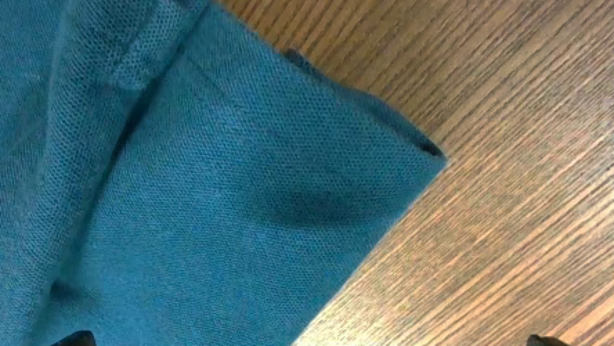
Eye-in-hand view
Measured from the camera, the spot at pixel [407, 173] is 0.13 m away.
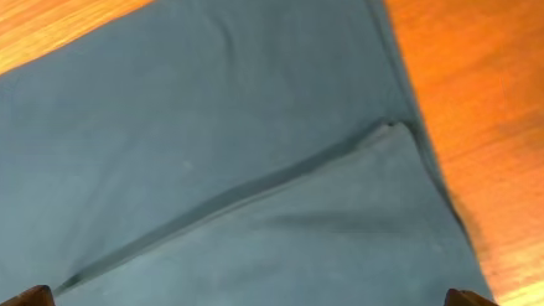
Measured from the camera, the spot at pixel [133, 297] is 0.34 m away.
